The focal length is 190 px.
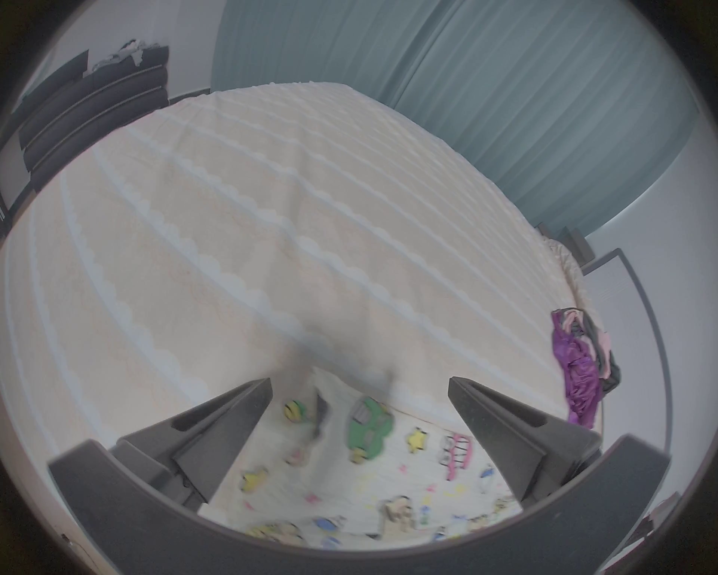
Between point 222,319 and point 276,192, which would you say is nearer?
point 222,319

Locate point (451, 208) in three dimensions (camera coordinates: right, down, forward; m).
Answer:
(0.200, -0.171, 0.380)

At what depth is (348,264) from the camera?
199 millimetres

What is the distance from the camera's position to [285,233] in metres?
0.184

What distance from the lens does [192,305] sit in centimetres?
12.1

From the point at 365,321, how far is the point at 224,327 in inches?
4.61

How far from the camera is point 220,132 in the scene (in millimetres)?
218

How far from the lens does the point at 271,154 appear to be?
233mm

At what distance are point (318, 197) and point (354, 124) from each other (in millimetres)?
360

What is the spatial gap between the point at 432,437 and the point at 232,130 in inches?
19.53

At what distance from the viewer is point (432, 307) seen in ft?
0.724

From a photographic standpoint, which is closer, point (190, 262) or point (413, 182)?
point (190, 262)

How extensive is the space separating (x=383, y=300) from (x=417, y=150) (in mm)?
541

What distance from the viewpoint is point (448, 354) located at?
0.200 meters

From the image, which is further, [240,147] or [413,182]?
[413,182]

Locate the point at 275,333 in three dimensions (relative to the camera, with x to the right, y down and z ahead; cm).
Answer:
(-6.3, 3.5, 14.0)

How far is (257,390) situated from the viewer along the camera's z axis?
7.9cm

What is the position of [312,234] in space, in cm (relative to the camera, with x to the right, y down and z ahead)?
(-4.8, -5.6, 19.8)

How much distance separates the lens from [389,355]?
0.563ft

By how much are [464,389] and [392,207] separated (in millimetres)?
263

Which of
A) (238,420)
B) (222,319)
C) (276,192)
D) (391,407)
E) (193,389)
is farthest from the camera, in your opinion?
(276,192)

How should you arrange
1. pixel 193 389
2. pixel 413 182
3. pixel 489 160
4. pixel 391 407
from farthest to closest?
pixel 489 160, pixel 413 182, pixel 391 407, pixel 193 389

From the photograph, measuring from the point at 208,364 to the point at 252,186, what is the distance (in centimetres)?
19.1
